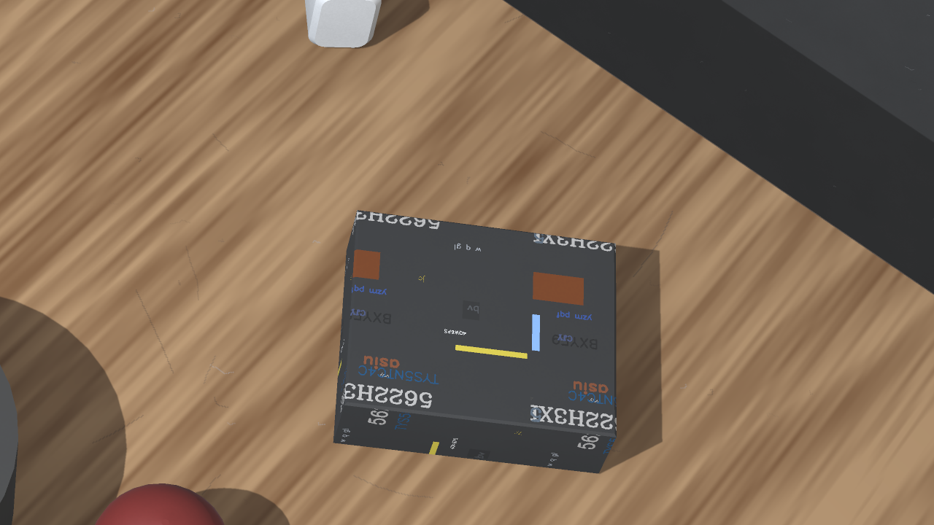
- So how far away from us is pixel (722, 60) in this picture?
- Pixel (722, 60) sits about 1368 mm away.
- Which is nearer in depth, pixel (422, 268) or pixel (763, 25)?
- The closer one is pixel (422, 268).
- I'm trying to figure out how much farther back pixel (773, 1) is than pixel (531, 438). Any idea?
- It's 521 mm farther away.
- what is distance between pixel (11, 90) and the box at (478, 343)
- It comes to 190 mm.
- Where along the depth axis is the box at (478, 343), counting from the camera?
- That's 798 mm.
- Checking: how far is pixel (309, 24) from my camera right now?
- About 876 mm.
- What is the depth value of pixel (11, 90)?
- 851 mm or so.
